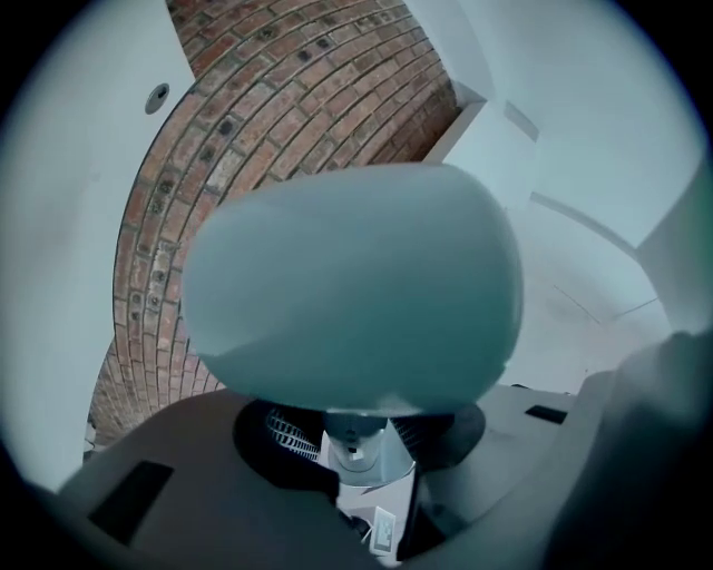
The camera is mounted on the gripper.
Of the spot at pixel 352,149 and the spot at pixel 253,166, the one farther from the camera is the spot at pixel 352,149.
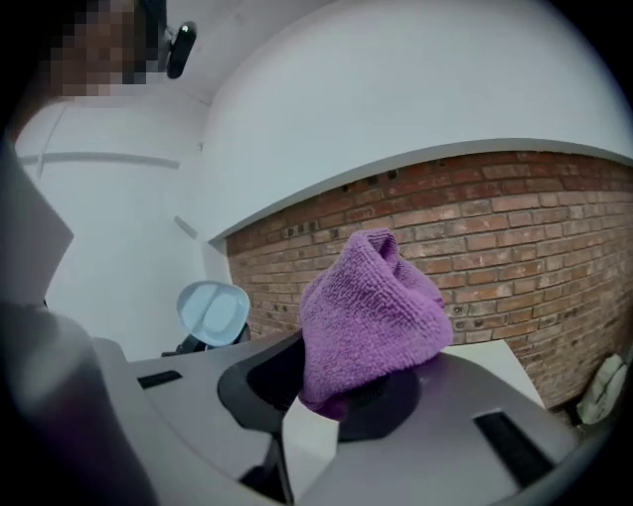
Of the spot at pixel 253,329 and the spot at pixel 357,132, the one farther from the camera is the spot at pixel 253,329.
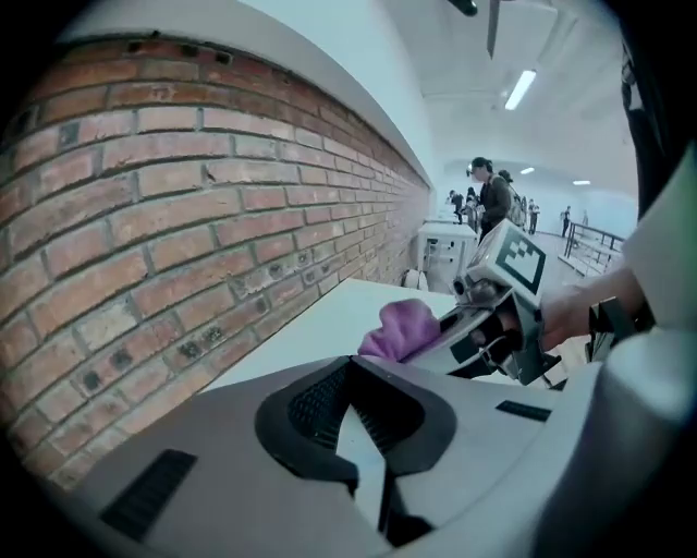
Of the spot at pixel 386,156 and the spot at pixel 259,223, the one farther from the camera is the spot at pixel 386,156.
